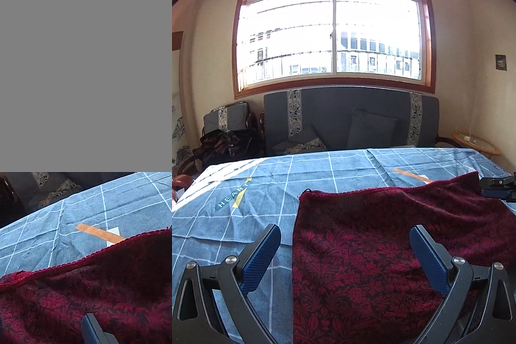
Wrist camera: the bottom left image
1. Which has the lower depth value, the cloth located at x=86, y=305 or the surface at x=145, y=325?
the surface at x=145, y=325
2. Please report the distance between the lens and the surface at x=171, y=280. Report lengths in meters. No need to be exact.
0.16 m
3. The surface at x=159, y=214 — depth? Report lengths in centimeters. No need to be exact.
30 cm
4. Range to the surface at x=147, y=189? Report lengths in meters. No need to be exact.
0.36 m
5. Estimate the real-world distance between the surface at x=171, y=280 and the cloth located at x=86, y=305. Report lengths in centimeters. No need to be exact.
9 cm
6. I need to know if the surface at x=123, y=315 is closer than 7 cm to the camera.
no
